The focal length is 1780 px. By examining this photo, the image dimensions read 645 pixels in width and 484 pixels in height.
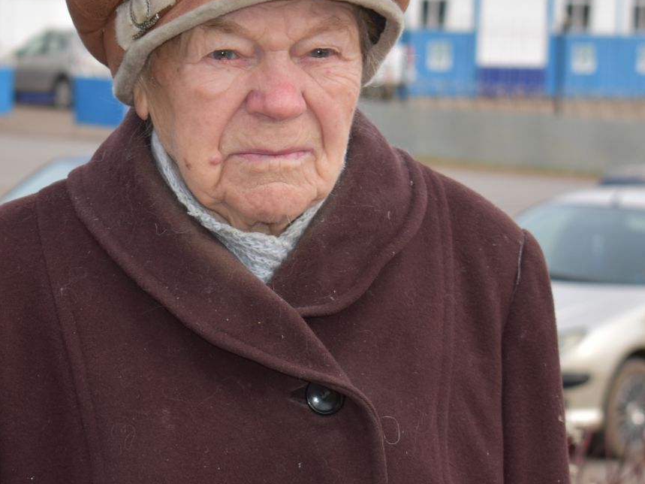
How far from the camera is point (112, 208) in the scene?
87.9 inches

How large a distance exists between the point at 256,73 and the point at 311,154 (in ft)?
0.40

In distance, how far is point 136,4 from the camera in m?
2.18

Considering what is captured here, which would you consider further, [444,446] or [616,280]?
[616,280]

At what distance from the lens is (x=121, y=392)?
2.13 m

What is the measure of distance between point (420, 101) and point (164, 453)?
3059 centimetres

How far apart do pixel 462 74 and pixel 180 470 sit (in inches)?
1519

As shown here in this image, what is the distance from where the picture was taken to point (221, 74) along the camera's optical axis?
222 cm

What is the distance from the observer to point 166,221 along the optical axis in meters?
2.21

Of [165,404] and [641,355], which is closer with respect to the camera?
[165,404]

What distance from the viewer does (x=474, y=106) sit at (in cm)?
3217

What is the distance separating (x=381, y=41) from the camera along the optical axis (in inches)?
92.7

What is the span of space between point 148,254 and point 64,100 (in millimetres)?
33453

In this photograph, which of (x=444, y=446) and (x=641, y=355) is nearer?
(x=444, y=446)

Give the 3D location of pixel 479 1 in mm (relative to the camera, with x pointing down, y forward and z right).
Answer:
(-5520, 41270, 3596)

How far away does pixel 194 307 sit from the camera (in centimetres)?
215

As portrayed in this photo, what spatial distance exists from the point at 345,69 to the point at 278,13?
4.8 inches

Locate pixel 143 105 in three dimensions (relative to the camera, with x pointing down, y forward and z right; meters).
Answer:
(-0.18, 2.32, -0.23)

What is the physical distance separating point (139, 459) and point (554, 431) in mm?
562

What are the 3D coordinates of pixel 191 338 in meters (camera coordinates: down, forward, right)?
(0.12, 2.17, -0.16)

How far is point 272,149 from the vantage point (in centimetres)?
221
